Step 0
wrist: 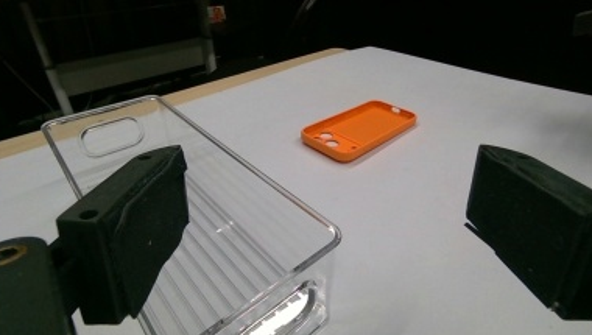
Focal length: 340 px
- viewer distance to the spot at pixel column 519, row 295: 22.9 centimeters
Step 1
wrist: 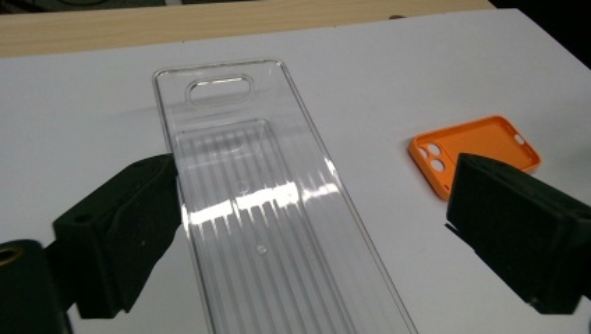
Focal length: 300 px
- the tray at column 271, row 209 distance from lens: 25.5 centimeters
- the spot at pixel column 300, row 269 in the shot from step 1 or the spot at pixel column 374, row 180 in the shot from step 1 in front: the spot at pixel column 300, row 269 in the shot from step 1
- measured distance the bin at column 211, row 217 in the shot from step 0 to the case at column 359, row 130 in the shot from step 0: 22.0 centimeters
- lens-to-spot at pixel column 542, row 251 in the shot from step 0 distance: 7.1 centimeters
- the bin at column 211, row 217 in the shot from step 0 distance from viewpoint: 29.6 centimeters
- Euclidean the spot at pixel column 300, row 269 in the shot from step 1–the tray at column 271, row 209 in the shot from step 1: 5.4 centimeters
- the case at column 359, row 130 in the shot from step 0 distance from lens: 42.5 centimeters
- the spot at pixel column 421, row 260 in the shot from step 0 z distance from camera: 25.5 centimeters
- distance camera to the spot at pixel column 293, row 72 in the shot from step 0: 60.6 centimeters
